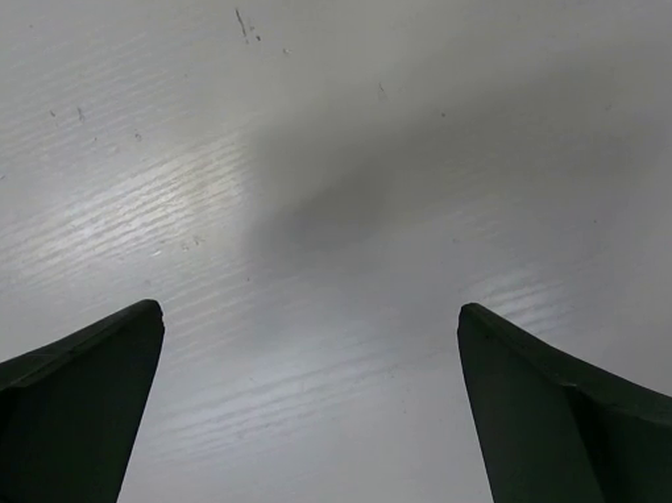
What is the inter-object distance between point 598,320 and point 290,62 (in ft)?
0.52

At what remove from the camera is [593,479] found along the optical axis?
75 mm

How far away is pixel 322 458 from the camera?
228 millimetres

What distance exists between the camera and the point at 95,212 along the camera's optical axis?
0.668 feet

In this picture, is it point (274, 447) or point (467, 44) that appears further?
point (274, 447)

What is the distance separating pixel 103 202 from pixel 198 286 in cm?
5.0

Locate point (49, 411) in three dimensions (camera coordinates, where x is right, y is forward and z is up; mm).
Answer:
(-51, 91, -29)

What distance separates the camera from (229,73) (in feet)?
0.62

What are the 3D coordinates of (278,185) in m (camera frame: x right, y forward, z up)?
(-0.022, 0.199, 0.026)

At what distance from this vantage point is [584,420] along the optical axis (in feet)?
0.26

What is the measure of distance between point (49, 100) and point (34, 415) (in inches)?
5.86

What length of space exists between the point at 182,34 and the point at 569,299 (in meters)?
0.18

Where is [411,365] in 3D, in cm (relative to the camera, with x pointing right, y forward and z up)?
(3.1, 21.6, -4.7)

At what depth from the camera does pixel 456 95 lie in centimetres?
19.0

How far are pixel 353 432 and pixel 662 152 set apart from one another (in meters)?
0.17

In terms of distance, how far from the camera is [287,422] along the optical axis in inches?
8.80

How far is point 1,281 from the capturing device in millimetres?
211

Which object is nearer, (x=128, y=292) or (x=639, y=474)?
(x=639, y=474)

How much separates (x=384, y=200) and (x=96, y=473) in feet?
0.43

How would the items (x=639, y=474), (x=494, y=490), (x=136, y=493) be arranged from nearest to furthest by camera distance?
(x=639, y=474)
(x=494, y=490)
(x=136, y=493)

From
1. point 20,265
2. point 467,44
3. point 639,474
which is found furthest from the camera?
point 20,265

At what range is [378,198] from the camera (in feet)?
0.66

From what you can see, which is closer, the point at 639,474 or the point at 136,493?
the point at 639,474
